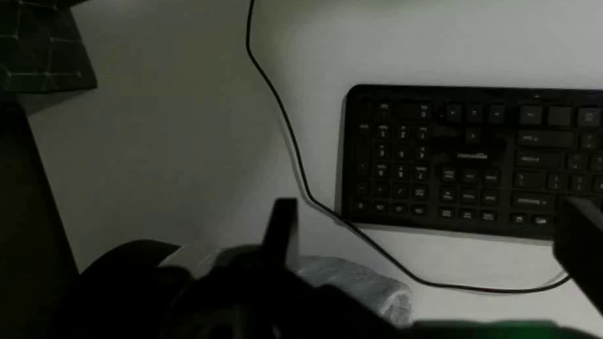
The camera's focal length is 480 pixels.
Please determine how far apart pixel [161, 195] and the bin @ [25, 46] are. A rough figure will do.

0.21 meters

What's the range from the camera to the bin @ [25, 46]? A rough figure will do.

0.50 meters

Compute the depth of pixel [171, 157] in camera coordinates. A rough figure will do.

0.57 meters

Estimate depth: pixel [195, 241]. A rough figure will do.

0.58 meters

